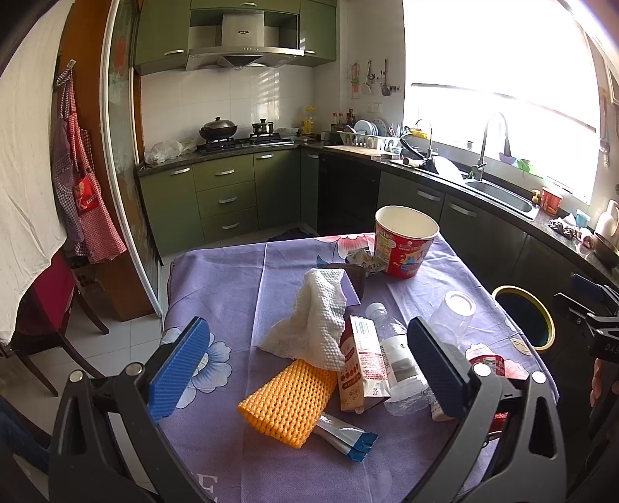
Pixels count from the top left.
At which pixel can you see a blue-and-white sachet, and how far away, in mm? Answer "can't see it" if you can't see it. Answer: [344, 435], 198 mm
What distance separates the carton seen at [361, 363] from the camera in mm? Tell me briefly. Answer "can't see it" if you can't see it. Answer: 235 mm, roughly.
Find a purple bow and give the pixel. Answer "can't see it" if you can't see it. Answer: can't see it
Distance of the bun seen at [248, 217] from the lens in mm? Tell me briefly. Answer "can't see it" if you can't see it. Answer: can't see it
Point to a white cloth. Answer "can't see it" if you can't see it. Answer: [313, 329]
Depth to the bucket seen at [404, 242], please. Give it in mm. Tell me briefly. Answer "can't see it" if you can't see it. Answer: The camera is 399 mm from the bucket seen at [404, 242].
